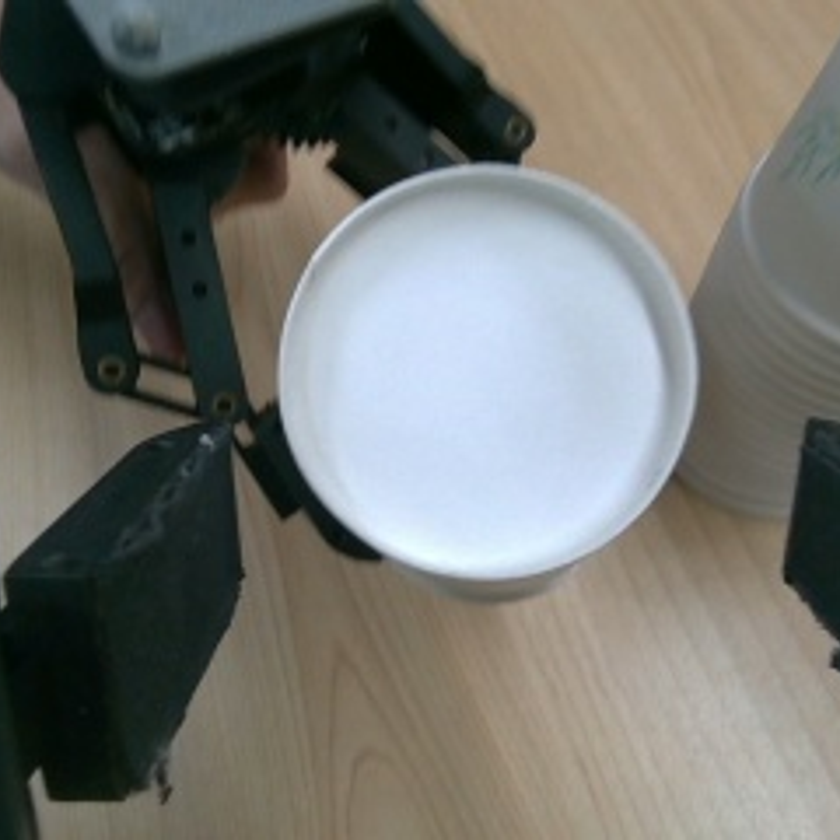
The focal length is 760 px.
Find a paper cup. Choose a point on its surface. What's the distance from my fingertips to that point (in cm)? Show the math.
Where the fingertips would meet: pixel (506, 478), depth ~ 11.2 cm
Paper cup: pixel (488, 362), depth ~ 11.7 cm
Forward = object depth - fingertip depth = 11.7 - 11.2 = 0.5 cm
Right of the fingertips ~ -0.2 cm
Down from the fingertips ~ -1.7 cm
Distance = sqrt(forward**2 + right**2 + down**2) = sqrt(0.5**2 + (-0.2)**2 + (-1.7)**2) = 1.8 cm
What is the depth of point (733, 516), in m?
0.246
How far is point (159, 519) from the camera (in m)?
0.074
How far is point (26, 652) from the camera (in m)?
0.064
